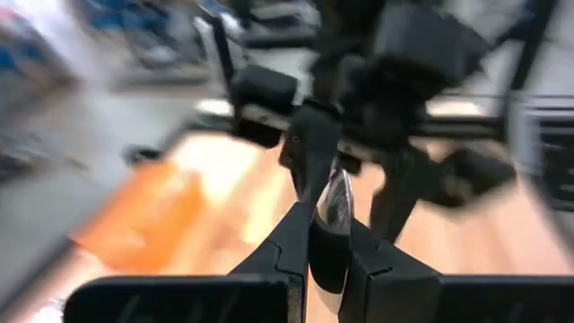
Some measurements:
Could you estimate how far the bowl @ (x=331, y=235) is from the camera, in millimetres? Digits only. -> 83
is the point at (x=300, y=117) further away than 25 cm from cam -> nope
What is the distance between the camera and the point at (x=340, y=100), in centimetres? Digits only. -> 18.9
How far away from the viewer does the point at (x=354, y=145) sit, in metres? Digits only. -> 0.199
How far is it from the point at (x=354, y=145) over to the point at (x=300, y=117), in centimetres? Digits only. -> 4.5
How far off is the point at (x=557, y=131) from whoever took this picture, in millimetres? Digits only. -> 569
